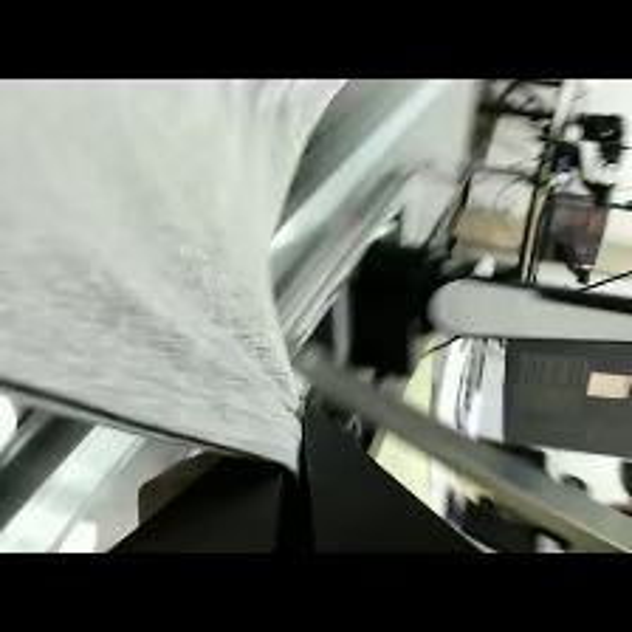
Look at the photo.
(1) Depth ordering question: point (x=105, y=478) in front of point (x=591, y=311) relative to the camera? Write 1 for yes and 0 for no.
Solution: 1
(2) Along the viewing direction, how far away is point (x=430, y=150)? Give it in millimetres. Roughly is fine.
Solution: 934mm
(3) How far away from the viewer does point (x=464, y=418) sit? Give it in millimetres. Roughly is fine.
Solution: 1856mm
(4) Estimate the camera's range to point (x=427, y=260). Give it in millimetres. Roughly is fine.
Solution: 683mm
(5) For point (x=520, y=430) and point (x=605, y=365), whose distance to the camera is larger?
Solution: point (x=520, y=430)
